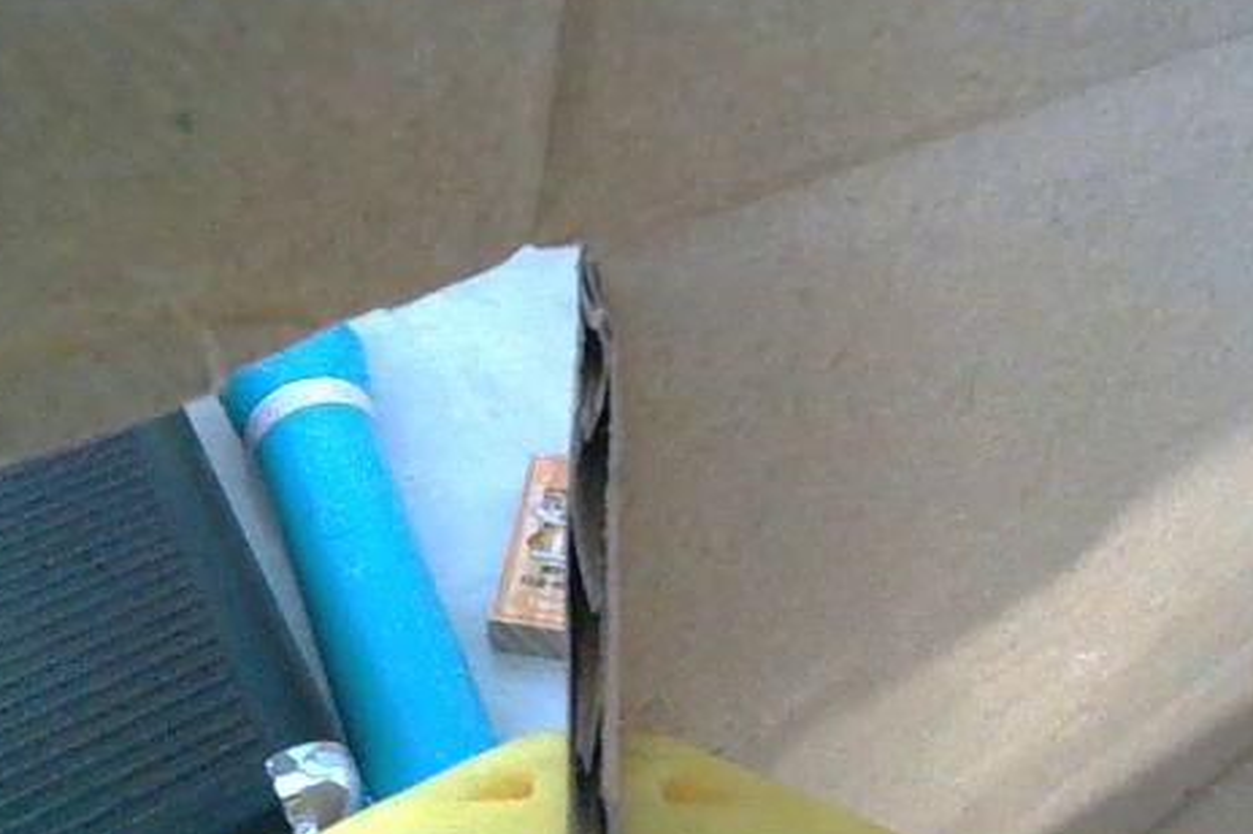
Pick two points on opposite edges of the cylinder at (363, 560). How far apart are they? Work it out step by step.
Real span ≈ 3.0 cm
Edges: (301, 583), (416, 542)
Span in pixels = sqrt((416 - 301)^2 + (583 - 542)^2) = 122 px
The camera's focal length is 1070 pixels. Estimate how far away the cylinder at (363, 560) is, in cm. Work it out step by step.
Distance from the camera = focal length * real span / span in pixels = 1070 * 3.0 / 122 = 26.3 cm
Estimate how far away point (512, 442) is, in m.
0.337
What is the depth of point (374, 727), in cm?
23.4
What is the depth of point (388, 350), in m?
0.367
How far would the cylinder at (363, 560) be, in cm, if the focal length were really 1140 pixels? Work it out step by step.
Distance from the camera = focal length * real span / span in pixels = 1140 * 3.0 / 122 = 28.0 cm
